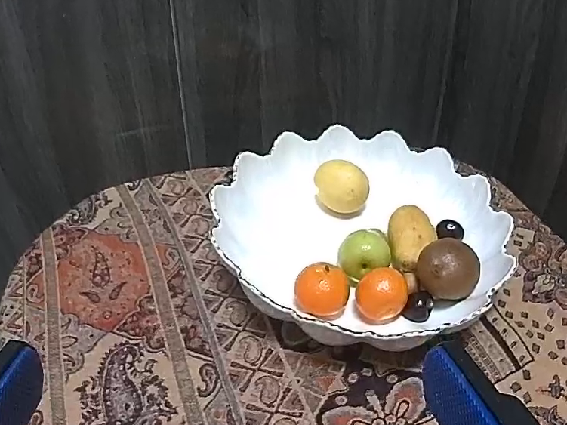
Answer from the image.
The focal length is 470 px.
### A point one quarter of the way from the brown round fruit at (447, 269) toward the yellow fruit at (341, 186) lies on which side of the brown round fruit at (447, 269), left or right?
left

### Moving your eyes downward from the top of the picture, which do you hit first: the yellow fruit at (341, 186) or the brown round fruit at (447, 269)?
the yellow fruit

### Which way does the brown round fruit at (447, 269) slide in the picture if it's pulled toward the yellow fruit at (341, 186), right or left?
left

### Which of the brown round fruit at (447, 269) or the yellow fruit at (341, 186) would a wiper moving downward from the image's top border reach sooner?
the yellow fruit

